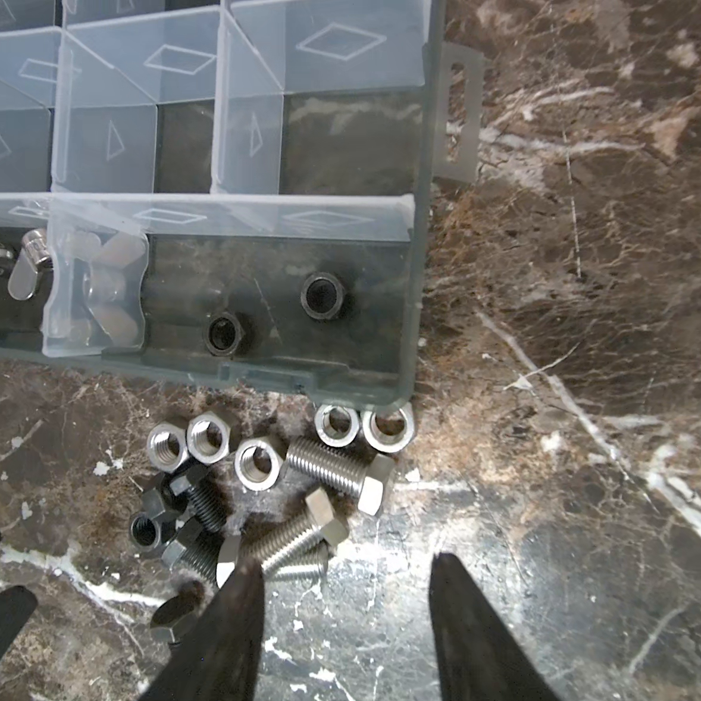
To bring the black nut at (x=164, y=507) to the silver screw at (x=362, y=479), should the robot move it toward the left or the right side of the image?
Right.
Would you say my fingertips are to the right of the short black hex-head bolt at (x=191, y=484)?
Yes.
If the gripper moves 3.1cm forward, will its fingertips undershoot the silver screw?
Yes.
